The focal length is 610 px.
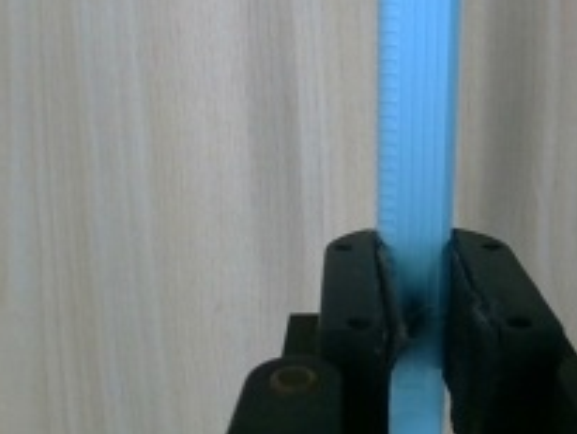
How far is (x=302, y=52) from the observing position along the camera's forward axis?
172mm

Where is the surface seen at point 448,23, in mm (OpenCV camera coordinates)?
(20, -24, 76)

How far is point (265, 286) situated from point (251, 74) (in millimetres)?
61

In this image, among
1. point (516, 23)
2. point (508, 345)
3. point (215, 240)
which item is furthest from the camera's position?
point (215, 240)

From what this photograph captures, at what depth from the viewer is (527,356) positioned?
6.6cm

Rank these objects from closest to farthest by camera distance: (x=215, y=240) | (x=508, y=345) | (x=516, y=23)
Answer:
(x=508, y=345) < (x=516, y=23) < (x=215, y=240)

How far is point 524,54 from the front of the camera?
160mm

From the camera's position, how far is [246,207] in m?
0.180

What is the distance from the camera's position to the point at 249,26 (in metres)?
0.174

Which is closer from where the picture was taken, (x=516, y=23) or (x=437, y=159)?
(x=437, y=159)

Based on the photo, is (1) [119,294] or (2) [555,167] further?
(1) [119,294]

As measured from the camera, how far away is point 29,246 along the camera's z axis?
195mm

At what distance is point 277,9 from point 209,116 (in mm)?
35

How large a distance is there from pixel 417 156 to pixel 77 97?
13.4 cm

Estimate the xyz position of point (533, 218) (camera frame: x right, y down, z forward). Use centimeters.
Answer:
(6.8, 0.0, 16.4)

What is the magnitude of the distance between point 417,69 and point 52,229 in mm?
146

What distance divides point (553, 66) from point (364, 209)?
0.065 meters

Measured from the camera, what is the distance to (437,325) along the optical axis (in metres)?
0.086

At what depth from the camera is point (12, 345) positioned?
0.655 feet

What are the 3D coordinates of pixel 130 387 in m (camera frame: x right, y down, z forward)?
(-0.048, 0.053, 0.194)

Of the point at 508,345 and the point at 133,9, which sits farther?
the point at 133,9

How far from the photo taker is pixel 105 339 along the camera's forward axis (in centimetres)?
19.3

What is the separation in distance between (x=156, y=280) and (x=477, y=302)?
12.9 cm
